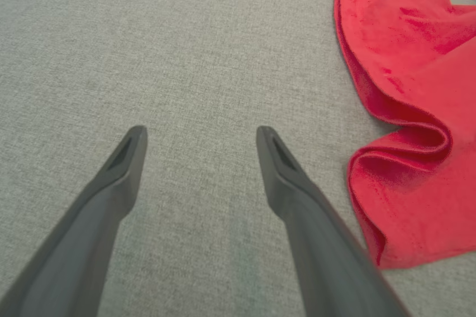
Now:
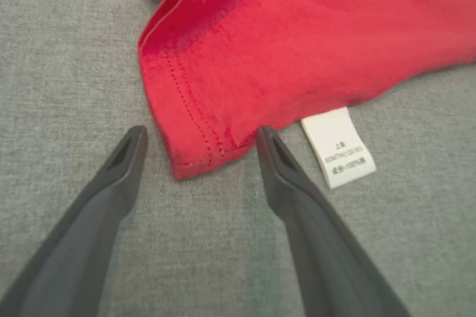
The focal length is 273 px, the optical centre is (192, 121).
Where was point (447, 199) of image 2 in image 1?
out of view
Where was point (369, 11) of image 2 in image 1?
out of view
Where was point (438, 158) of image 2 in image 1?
out of view
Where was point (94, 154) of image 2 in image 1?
hidden
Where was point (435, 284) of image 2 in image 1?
out of view
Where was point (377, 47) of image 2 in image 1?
out of view
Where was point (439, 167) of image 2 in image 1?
out of view
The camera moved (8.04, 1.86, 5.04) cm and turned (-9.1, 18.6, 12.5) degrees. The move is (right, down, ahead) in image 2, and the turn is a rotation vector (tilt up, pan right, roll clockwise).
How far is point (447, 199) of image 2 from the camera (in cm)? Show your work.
In image 1: out of view, so can't triangulate
Estimated depth ≈ 12.1 cm
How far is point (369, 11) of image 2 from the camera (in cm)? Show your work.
In image 1: out of view, so can't triangulate
Estimated depth ≈ 16.4 cm
